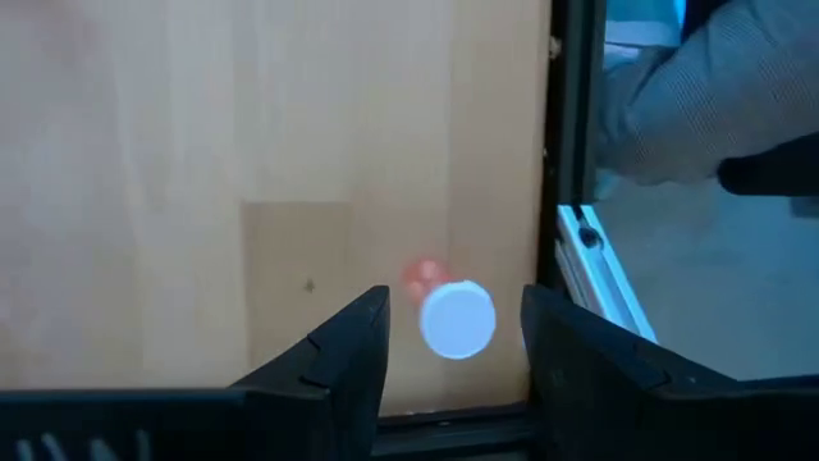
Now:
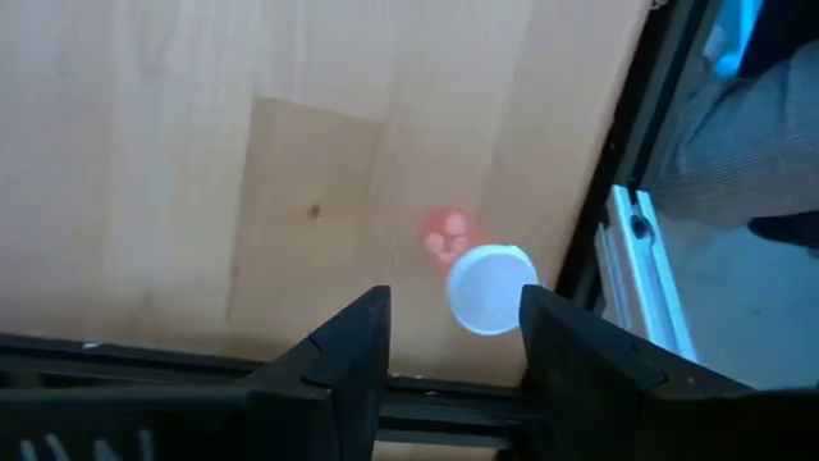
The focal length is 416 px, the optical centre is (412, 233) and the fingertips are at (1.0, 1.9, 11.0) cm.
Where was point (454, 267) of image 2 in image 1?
[424, 304]
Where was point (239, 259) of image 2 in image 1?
[254, 340]
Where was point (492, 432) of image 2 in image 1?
[507, 448]
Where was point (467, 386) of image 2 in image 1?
[476, 410]
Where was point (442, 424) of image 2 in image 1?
[460, 450]
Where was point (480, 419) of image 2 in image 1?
[492, 437]
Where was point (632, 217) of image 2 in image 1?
[581, 230]
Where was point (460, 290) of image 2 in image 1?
[430, 323]
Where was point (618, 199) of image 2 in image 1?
[565, 217]
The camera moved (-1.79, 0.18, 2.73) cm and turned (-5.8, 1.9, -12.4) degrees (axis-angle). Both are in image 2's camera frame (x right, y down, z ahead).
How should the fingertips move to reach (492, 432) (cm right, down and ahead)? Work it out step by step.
In image 1: (507, 448)
Lens distortion: small
Corrected for the turn = (507, 448) rotated by (5.8, -1.9, 12.4) degrees = (447, 409)
Disparity in x = 447 - 492 = -45 px
Pixels from centre = 447 - 412 = 35 px
Depth = (focal length * move right - pixels from centre * move ahead) / disparity = (416 * (-1.79) - 35 * 2.73) / (-45) = (-744.64 - 95.55) / (-45) = -840.19 / (-45) = 18.7 cm
Right of the camera = (x - centre x) * depth / focal length = (492 - 412) * 18.7 / 416 = 3.6 cm
Down from the camera = (y - centre y) * depth / focal length = (432 - 233) * 18.7 / 416 = 8.9 cm
Offset = (right, down, depth) - fingertips = (3.6, 8.9, 18.7) - (1.0, 1.9, 11.0) = (2.6, 7.0, 7.7) cm
Between the fingers? no
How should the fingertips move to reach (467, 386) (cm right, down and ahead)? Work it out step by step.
In image 1: (476, 410)
Lens distortion: small
Corrected for the turn = (476, 410) rotated by (5.8, -1.9, 12.4) degrees = (427, 370)
Disparity in x = 427 - 467 = -40 px
Pixels from centre = 427 - 412 = 15 px
Depth = (focal length * move right - pixels from centre * move ahead) / disparity = (416 * (-1.79) - 15 * 2.73) / (-40) = (-744.64 - 40.95) / (-40) = -785.59 / (-40) = 19.6 cm
Right of the camera = (x - centre x) * depth / focal length = (467 - 412) * 19.6 / 416 = 2.6 cm
Down from the camera = (y - centre y) * depth / focal length = (386 - 233) * 19.6 / 416 = 7.2 cm
Offset = (right, down, depth) - fingertips = (2.6, 7.2, 19.6) - (1.0, 1.9, 11.0) = (1.6, 5.3, 8.6) cm
Between the fingers? no
